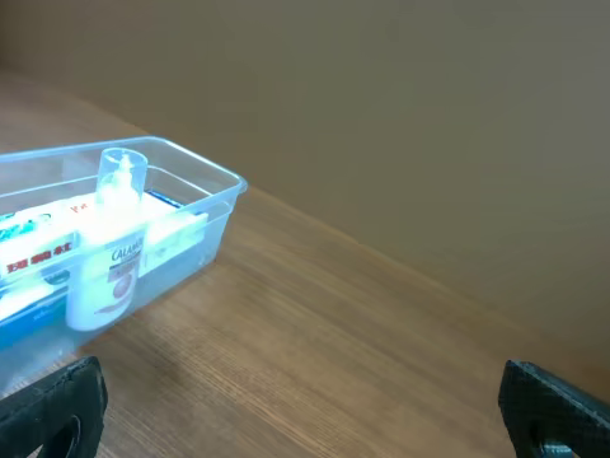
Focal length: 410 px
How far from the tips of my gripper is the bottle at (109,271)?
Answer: Roughly 0.24m.
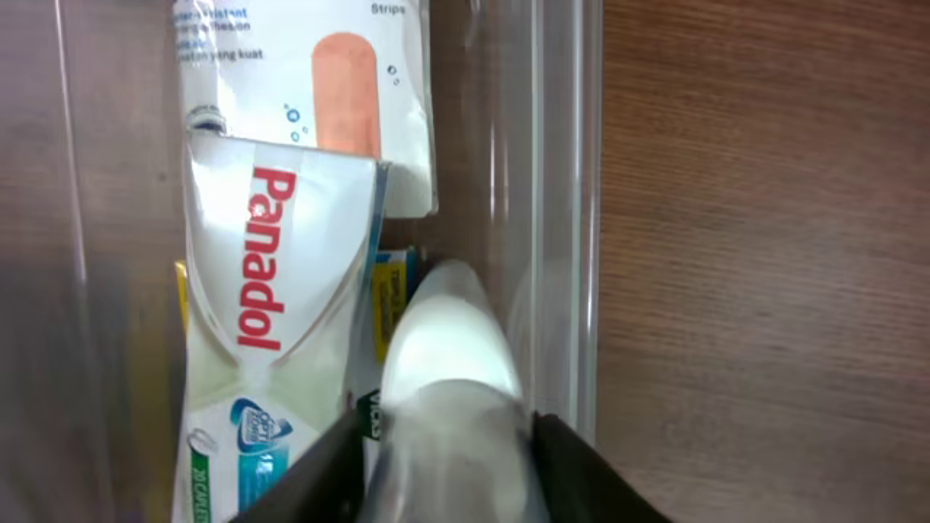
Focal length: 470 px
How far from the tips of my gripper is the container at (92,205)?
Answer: Roughly 0.19m.
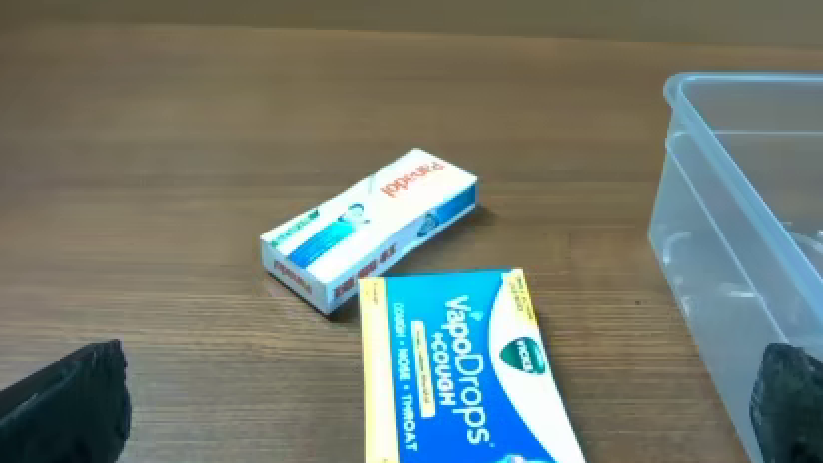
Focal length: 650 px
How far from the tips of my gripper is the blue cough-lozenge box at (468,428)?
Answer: Roughly 0.16m.
